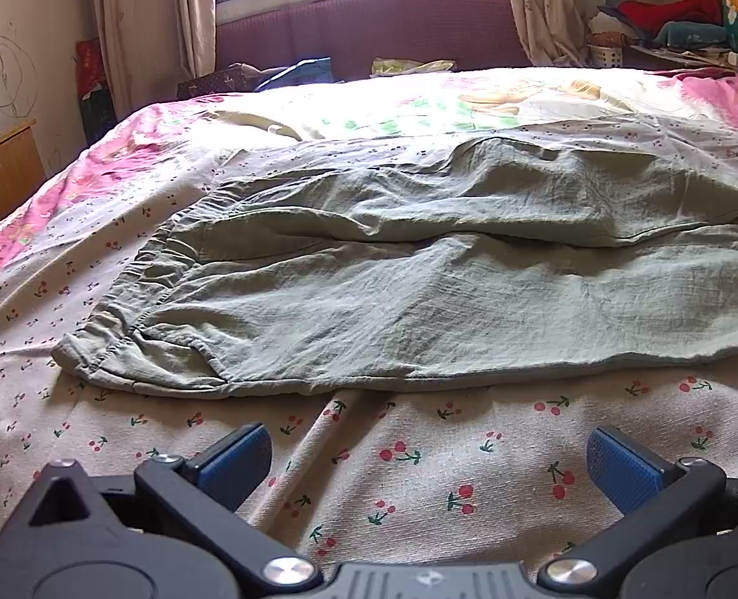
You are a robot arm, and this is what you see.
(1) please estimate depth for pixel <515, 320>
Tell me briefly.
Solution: The z-distance from the camera to pixel <515, 320> is 283 mm.
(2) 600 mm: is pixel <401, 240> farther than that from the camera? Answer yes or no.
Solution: no
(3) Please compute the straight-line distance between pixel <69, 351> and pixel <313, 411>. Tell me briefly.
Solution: The distance separating pixel <69, 351> and pixel <313, 411> is roughly 185 mm.
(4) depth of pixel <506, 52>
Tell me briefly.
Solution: Relative to the camera, pixel <506, 52> sits at a depth of 1832 mm.
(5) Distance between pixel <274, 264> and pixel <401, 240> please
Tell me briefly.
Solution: The Euclidean distance from pixel <274, 264> to pixel <401, 240> measures 104 mm.
